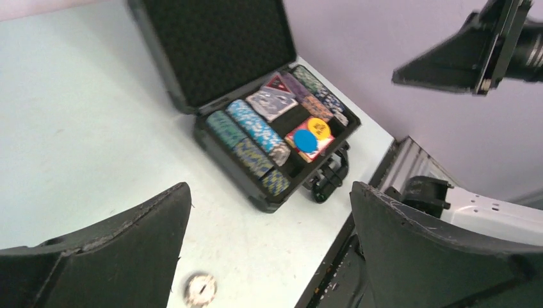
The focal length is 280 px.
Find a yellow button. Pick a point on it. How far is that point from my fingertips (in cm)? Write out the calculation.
Where the fingertips would meet: pixel (270, 187), depth ≈ 14.9 cm
Yellow button: pixel (317, 126), depth ≈ 55.3 cm
Forward = object depth − fingertip depth = 55.3 − 14.9 = 40.4 cm
Right of the fingertips ≈ 9.2 cm
Down from the fingertips ≈ -7.4 cm
Total distance = √(forward² + right² + down²) = √(40.4² + 9.2² + (-7.4)²) = 42.1 cm
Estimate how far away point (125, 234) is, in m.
0.084
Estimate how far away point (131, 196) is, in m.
0.419
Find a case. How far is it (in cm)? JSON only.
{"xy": [219, 42], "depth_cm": 51.5}
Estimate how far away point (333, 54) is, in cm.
76.9
